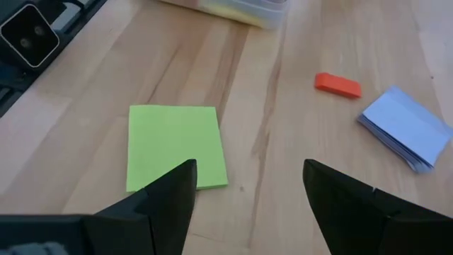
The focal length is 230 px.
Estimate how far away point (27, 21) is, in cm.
19.9
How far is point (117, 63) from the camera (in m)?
0.24
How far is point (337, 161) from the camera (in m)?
0.21
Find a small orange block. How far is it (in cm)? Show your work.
Pixel: (330, 83)
Opposite edges: (315, 79), (361, 91)
Size in the image = √((361 − 315)² + (91 − 79)²) = 48 px
Physical size ≈ 5.0 cm
Distance from the camera = focal length × physical size / size in the image = 230 × 5.0 / 48 = 24.0 cm
